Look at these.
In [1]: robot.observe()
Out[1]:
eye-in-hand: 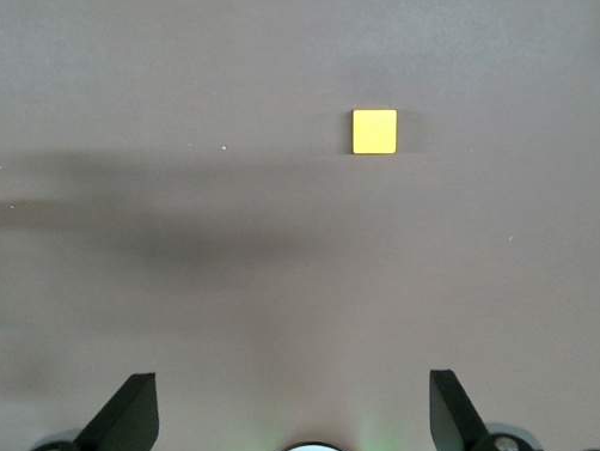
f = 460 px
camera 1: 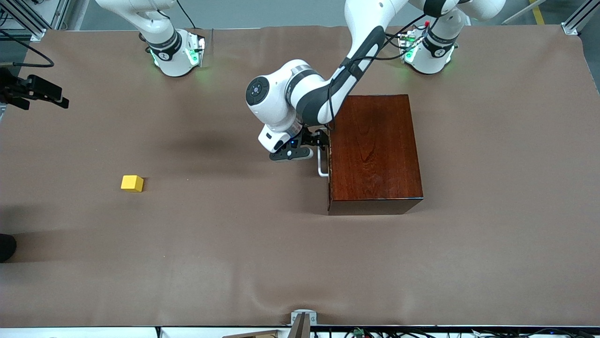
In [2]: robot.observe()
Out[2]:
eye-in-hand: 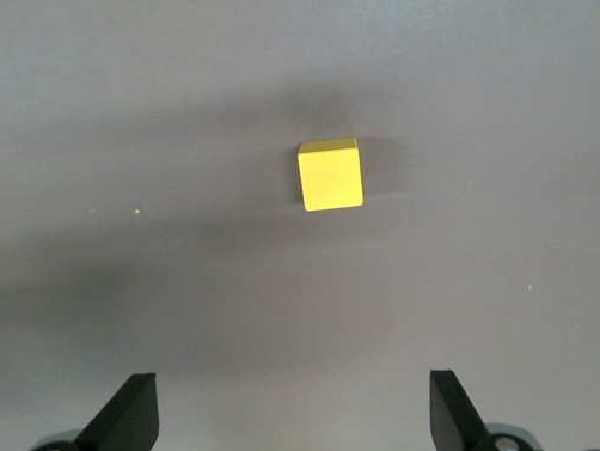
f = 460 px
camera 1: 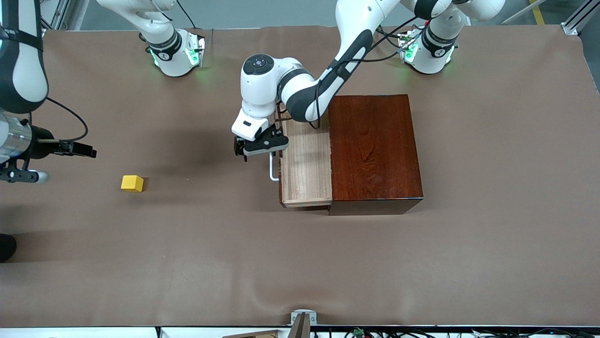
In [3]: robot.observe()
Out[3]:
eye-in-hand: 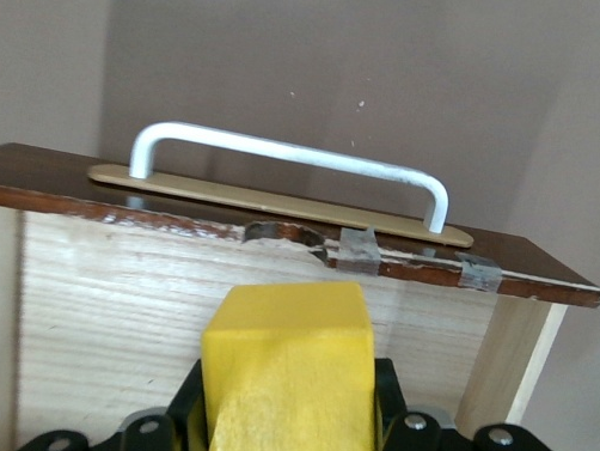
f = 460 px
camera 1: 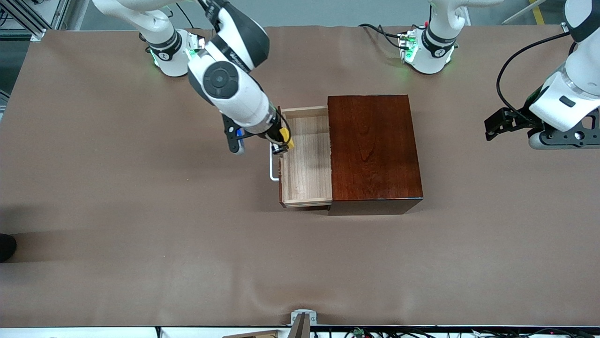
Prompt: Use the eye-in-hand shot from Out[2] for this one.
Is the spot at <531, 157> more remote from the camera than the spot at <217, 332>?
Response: nope

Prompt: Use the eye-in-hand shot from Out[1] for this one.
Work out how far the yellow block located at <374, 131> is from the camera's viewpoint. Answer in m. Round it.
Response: about 0.53 metres

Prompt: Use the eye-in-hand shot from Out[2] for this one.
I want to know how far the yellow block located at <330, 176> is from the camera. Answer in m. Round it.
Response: about 0.38 metres

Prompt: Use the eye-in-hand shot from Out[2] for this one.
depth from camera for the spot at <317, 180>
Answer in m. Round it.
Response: about 0.38 metres

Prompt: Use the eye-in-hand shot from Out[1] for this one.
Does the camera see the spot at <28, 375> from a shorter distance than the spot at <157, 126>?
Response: nope

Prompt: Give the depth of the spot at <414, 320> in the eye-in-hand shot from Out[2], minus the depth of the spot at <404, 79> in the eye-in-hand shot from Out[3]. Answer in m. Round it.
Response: 0.11 metres

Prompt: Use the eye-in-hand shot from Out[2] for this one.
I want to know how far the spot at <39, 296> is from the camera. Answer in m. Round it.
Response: about 0.50 metres

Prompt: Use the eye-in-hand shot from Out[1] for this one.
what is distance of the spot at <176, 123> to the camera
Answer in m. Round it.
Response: about 0.60 metres

